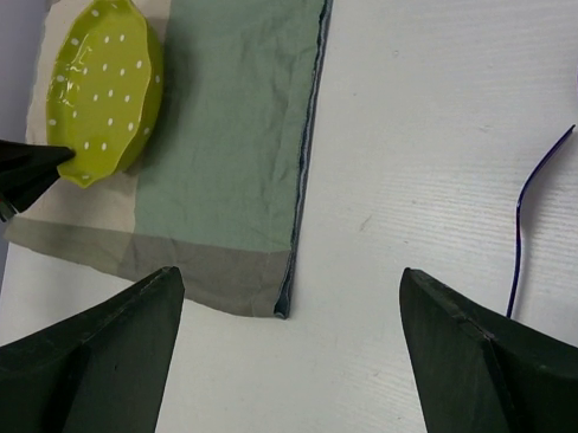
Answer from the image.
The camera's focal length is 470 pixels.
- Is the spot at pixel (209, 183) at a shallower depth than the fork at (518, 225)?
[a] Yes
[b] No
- [b]
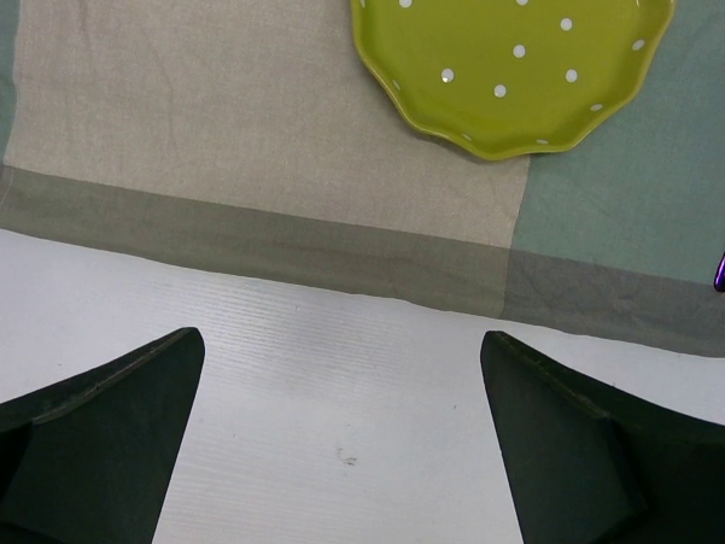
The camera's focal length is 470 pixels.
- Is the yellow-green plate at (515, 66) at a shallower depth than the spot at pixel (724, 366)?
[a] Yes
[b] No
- [a]
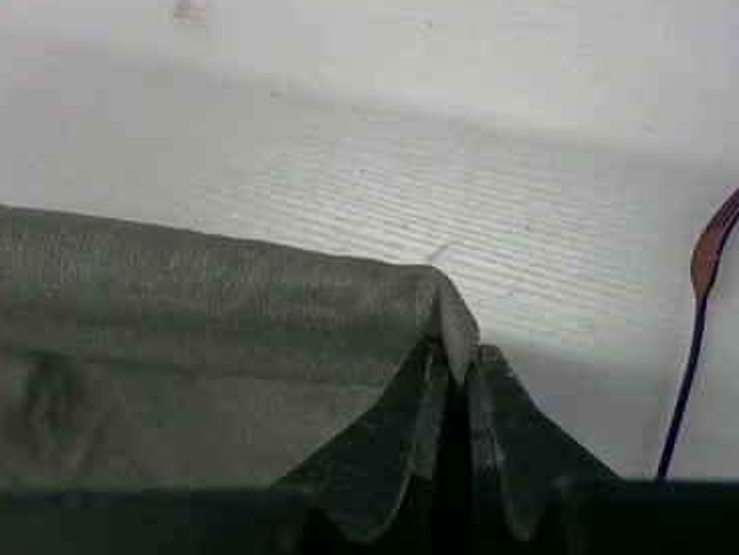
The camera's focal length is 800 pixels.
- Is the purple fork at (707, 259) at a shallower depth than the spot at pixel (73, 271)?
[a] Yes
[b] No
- [b]
